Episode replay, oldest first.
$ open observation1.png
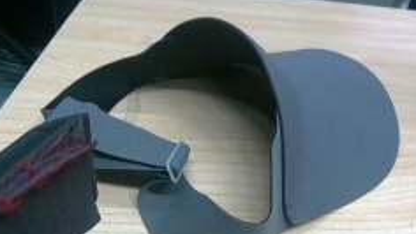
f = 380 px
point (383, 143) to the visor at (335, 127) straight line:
4.0 cm
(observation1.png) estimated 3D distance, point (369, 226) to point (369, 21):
36.0 cm
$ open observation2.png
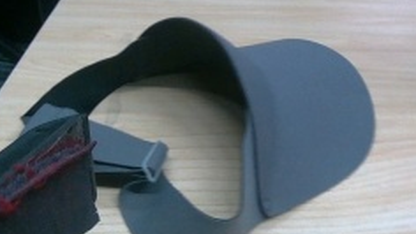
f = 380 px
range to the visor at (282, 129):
21.6 cm
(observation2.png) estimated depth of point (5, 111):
26.3 cm
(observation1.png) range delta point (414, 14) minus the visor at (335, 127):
30.8 cm
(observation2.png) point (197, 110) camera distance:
27.4 cm
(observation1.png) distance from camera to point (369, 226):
19.2 cm
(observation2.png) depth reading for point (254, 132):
18.5 cm
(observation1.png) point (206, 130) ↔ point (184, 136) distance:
1.6 cm
